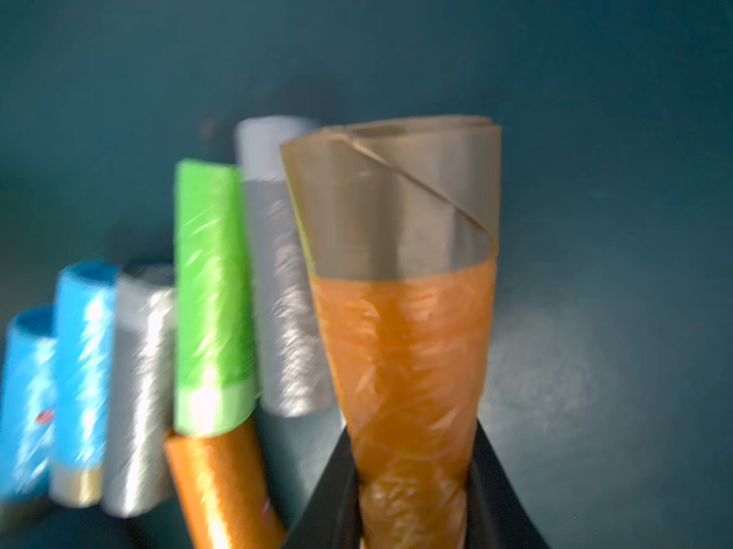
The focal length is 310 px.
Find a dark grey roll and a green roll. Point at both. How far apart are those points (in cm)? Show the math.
Dark grey roll: pixel (291, 355), depth ≈ 16.1 cm
Green roll: pixel (218, 391), depth ≈ 17.8 cm
Difference across the image ≈ 5.4 cm
Depth difference = 17.8 - 16.1 = 1.7 cm
Total distance = √(difference across the image² + depth difference²) = √(5.4² + 1.7²) = 5.7 cm
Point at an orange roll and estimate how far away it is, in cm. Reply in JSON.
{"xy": [218, 473], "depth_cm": 18.8}
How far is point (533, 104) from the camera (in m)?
0.163
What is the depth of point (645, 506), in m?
0.170
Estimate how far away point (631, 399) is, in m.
0.166
